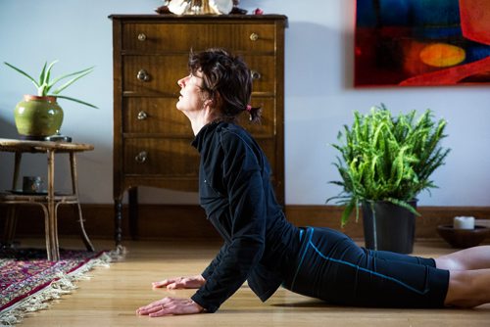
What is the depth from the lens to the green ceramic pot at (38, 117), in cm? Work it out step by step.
Opposite edges: (13, 116), (63, 116)
Real size parallel to the image plane ≈ 22.3 cm
Size in the image = 63 - 13 = 50 px
Focal length ≈ 780 px
Distance from the camera = focal length × real size / size in the image = 780 × 22.3 / 50 = 347.9 cm
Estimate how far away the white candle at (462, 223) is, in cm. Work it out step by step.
Opposite edges: (452, 222), (475, 223)
Real size parallel to the image plane ≈ 11.1 cm
Size in the image = √((475 - 452)² + (223 - 222)²) = 23 px
Distance from the camera = focal length × real size / size in the image = 780 × 11.1 / 23 = 376.4 cm
